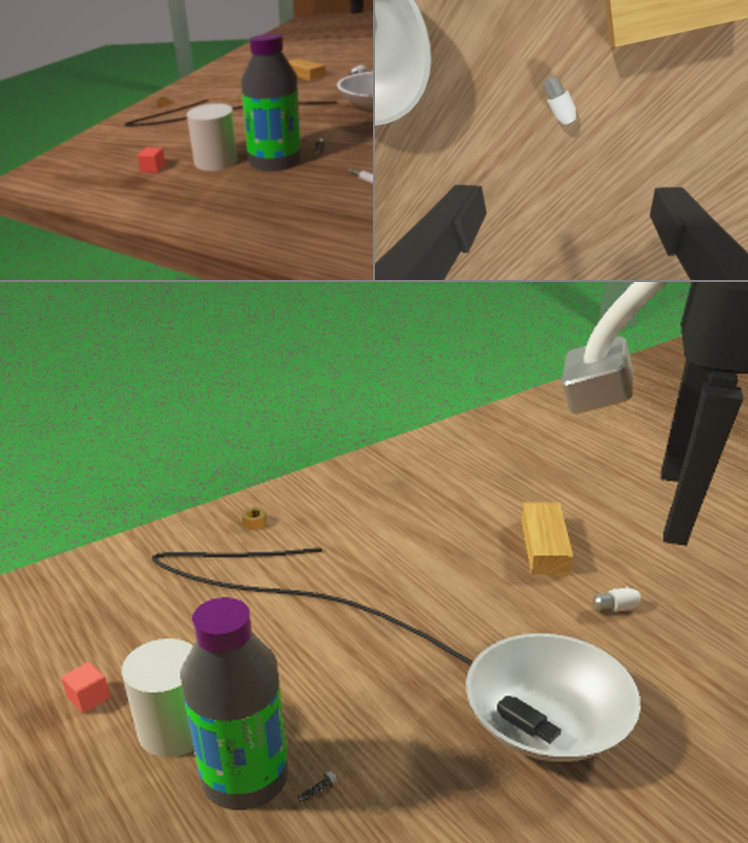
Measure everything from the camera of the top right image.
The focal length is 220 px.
The camera is separated from the plug @ (559,100) by 15.5 centimetres.
The distance between the lens and the spot at (723,38) is 15.1 centimetres.
The range from the camera to the spot at (476,11) is 15.1 centimetres.
Between the spot at (393,134) and the block @ (669,12), the one more in the foreground is the block @ (669,12).
The picture puts the spot at (495,94) at a depth of 17.1 centimetres.
